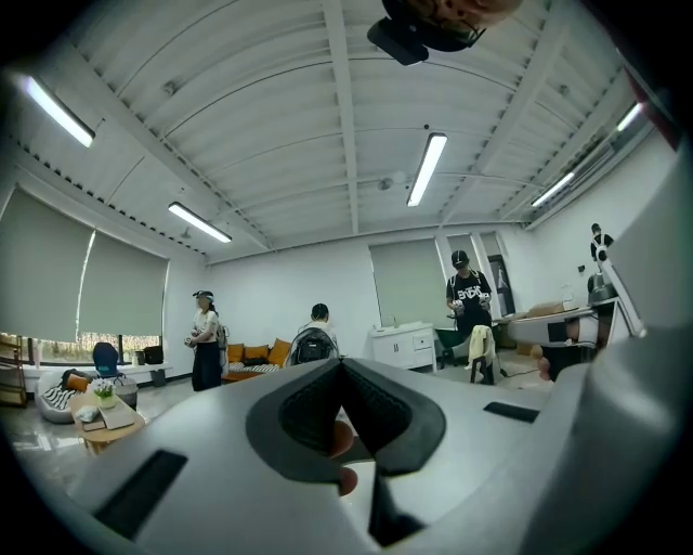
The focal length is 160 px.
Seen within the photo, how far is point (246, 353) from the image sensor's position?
272.5 centimetres

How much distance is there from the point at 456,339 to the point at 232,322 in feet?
13.611

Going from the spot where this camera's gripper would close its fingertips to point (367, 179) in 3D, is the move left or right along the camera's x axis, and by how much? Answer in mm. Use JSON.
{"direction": "right", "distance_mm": 304}

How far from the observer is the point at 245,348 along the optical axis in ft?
9.172

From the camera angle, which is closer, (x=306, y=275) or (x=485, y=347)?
(x=485, y=347)

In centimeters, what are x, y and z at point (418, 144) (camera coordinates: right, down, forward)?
(85.7, -152.8, 142.9)

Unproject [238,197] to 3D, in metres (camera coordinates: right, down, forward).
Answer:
(-1.428, -1.134, 1.889)

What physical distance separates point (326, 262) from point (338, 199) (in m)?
1.237

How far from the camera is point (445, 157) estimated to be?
5.195ft

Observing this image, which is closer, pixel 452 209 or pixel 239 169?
pixel 239 169

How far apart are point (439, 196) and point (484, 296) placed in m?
1.904

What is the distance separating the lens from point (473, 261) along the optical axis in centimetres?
300.1

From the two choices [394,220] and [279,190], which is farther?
[394,220]

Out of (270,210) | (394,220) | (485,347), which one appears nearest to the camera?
(485,347)

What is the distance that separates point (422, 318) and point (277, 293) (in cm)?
285.0

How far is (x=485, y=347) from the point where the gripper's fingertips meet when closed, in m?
1.633

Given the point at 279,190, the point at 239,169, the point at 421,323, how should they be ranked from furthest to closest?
1. the point at 421,323
2. the point at 279,190
3. the point at 239,169

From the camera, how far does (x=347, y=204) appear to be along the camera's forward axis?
95.83 inches

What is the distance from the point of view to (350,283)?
3036 mm

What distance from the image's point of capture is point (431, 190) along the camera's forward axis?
2.208m

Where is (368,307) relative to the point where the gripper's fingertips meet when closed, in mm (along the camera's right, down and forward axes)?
(468, 445, 2810)

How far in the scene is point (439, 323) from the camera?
2.819m

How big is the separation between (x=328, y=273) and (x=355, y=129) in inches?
91.48

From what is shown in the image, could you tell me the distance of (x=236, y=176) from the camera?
1548 millimetres

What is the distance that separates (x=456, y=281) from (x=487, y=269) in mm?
2226

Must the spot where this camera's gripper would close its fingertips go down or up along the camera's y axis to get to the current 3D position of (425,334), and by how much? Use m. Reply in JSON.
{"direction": "down", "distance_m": 0.781}

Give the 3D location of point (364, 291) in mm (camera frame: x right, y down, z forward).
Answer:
(404, 205, 2991)
